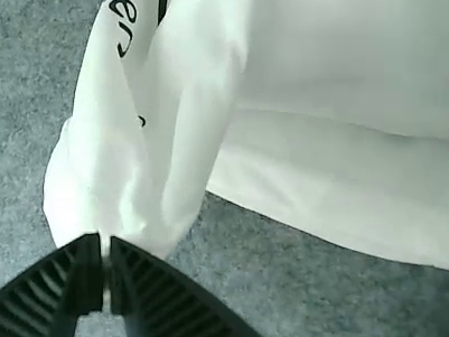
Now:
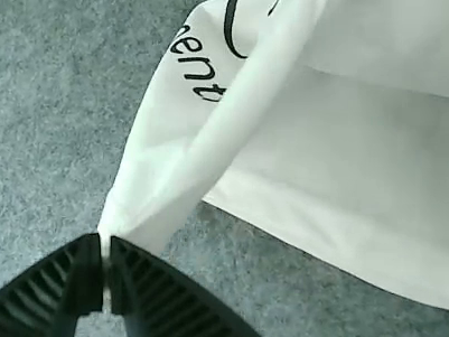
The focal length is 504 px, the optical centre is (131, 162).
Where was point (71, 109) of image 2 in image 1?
[3, 77]
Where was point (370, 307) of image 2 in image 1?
[333, 266]
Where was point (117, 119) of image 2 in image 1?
[53, 84]
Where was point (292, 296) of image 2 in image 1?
[252, 261]
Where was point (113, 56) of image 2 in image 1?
[43, 14]
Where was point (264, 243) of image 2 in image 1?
[220, 208]
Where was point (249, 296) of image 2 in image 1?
[207, 265]
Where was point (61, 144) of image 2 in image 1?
out of view
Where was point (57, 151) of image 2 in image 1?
out of view
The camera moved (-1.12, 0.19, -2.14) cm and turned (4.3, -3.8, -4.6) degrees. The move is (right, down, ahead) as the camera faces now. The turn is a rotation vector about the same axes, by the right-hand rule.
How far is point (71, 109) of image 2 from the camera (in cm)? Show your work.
In image 1: (3, 77)
Lens distortion: small
Without the rotation = (3, 77) rotated by (-4.3, 3.8, 4.6) degrees = (45, 108)
Parallax in x = 45 - 71 = -26 px
Pixels from centre = 45 - 131 = -86 px
Depth = (focal length · move right - pixels from centre · move ahead) / parallax = (504 · (-1.12) - (-86) · (-2.14)) / (-26) = (-564.48 - 184.04) / (-26) = -748.52 / (-26) = 28.8 cm
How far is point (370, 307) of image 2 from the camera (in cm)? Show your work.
In image 1: (333, 266)
Lens distortion: small
Without the rotation = (333, 266) rotated by (-4.3, 3.8, 4.6) degrees = (366, 328)
Parallax in y = 328 - 307 = 21 px
Pixels from centre = 328 - 162 = 166 px
Depth = (focal length · move down - pixels from centre · move ahead) / parallax = (504 · 0.19 - 166 · (-2.14)) / 21 = (95.76 - (-355.24)) / 21 = 451 / 21 = 21.5 cm
